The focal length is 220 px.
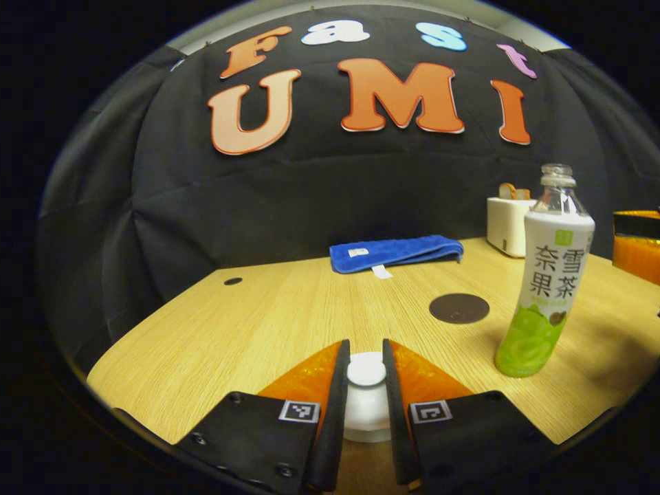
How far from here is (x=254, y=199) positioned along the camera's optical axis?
61.9 centimetres

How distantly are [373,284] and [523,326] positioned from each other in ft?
1.16

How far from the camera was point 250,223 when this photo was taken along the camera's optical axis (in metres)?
0.65

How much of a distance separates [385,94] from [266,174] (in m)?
0.44

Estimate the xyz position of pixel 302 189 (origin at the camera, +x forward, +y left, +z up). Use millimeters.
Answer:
(613, 84, 189)

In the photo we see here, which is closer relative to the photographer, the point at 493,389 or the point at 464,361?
the point at 493,389

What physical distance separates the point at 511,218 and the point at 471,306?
12.21 inches

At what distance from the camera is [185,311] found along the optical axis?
0.41 meters

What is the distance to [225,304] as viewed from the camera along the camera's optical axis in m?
0.44

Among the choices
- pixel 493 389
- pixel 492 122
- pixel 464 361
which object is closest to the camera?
pixel 493 389

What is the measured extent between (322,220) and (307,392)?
59.0 cm

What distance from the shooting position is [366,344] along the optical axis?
0.27 metres

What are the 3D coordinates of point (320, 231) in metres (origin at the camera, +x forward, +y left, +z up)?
(0.663, 0.029, 0.055)

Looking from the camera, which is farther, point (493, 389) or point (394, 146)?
point (394, 146)

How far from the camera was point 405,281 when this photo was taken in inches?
17.77

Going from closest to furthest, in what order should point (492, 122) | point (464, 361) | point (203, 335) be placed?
point (464, 361), point (203, 335), point (492, 122)

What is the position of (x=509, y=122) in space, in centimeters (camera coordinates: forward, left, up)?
(40.6, -53.6, 46.4)

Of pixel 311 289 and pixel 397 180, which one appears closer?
pixel 311 289

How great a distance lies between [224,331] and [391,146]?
25.24 inches

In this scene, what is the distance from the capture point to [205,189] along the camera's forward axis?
597 mm

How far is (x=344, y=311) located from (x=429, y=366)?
11.04 inches

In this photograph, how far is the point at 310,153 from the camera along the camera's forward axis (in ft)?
1.88

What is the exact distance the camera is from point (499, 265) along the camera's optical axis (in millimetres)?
414
